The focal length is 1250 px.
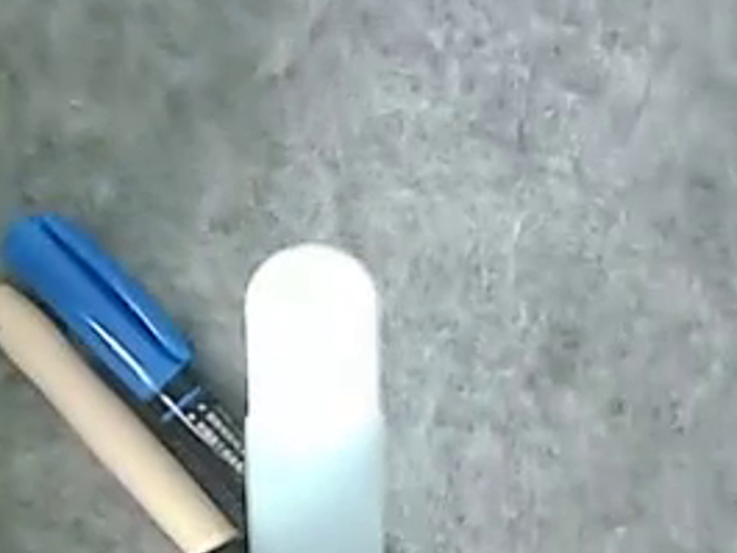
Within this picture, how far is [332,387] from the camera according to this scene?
11.4cm

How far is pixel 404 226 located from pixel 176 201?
0.146 ft

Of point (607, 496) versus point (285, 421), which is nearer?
point (285, 421)

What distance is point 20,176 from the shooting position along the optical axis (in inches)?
9.79

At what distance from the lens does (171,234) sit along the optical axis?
248 mm

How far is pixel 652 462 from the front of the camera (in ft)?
0.807

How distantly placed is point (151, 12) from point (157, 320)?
0.059 meters

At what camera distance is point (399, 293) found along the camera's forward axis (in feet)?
0.808

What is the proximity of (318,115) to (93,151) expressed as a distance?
0.044m

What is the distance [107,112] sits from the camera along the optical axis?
24.7cm

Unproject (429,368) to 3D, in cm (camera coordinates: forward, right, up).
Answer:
(24.7, 1.2, -1.8)

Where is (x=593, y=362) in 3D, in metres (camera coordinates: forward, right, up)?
(0.245, 0.044, -0.017)

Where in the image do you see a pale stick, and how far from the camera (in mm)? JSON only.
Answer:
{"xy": [312, 365], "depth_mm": 113}

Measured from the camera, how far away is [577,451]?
0.246 metres

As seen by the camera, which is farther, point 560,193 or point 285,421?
point 560,193

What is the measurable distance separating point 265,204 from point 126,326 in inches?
1.41

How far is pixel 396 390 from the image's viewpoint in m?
0.247
